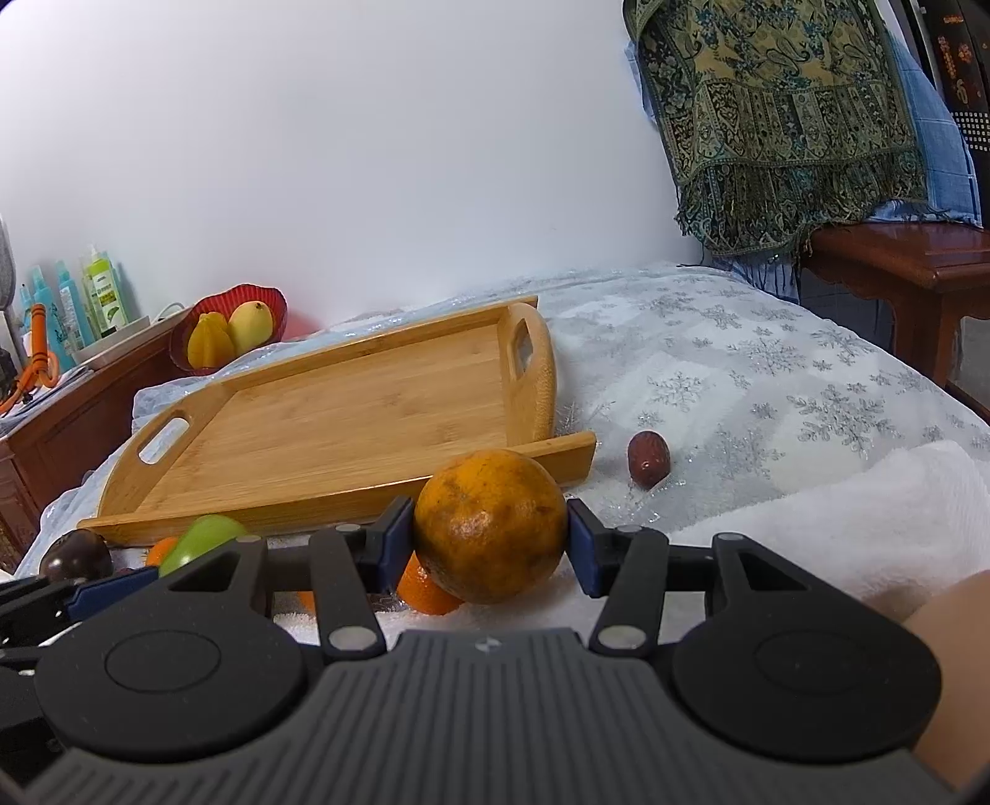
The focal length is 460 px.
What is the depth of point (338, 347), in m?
0.45
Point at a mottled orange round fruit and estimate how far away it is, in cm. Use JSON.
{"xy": [489, 518], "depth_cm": 11.8}
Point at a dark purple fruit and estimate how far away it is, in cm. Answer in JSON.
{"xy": [648, 448], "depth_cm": 21.1}
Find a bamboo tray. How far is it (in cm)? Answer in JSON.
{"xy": [310, 439], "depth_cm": 31.3}
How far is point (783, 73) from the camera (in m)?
0.51
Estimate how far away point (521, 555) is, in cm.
11.7
